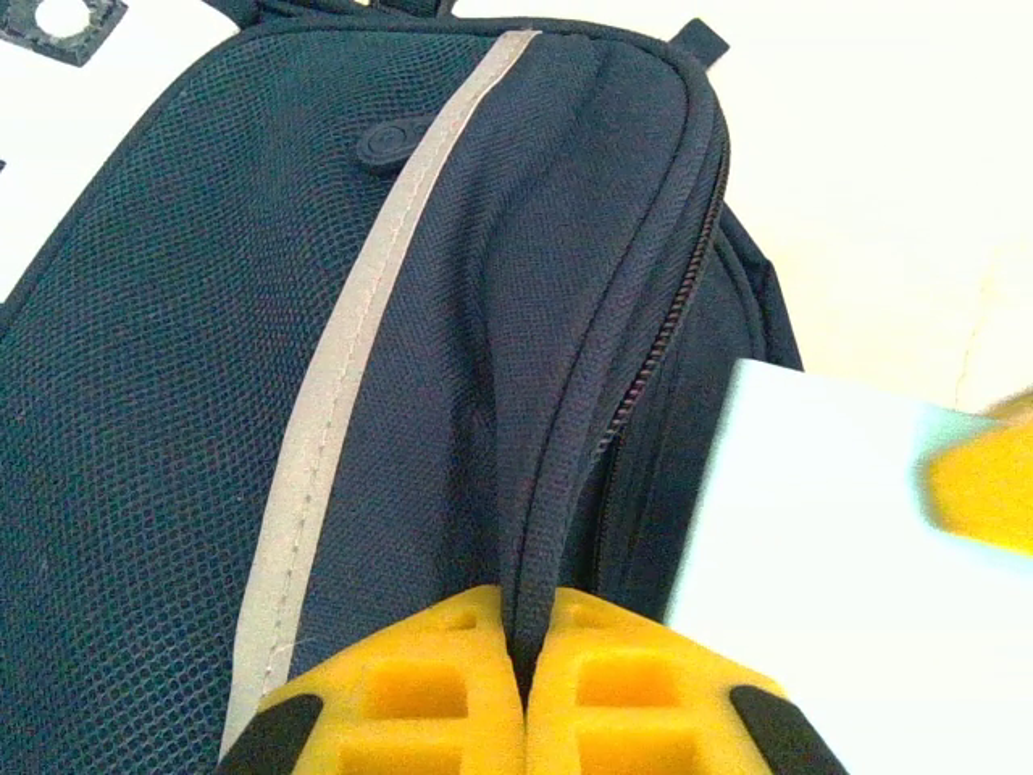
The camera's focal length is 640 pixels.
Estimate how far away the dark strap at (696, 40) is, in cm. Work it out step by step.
Actual size ≈ 2.5 cm
Edge pixels: (683, 27), (715, 59)
Size in pixels = sqrt((715 - 683)^2 + (59 - 27)^2) = 45 px
Distance from the camera = focal length * actual size / size in pixels = 640 * 2.5 / 45 = 35.6 cm
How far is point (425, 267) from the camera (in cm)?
11.7
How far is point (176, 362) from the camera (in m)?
0.14
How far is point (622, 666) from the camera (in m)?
0.07
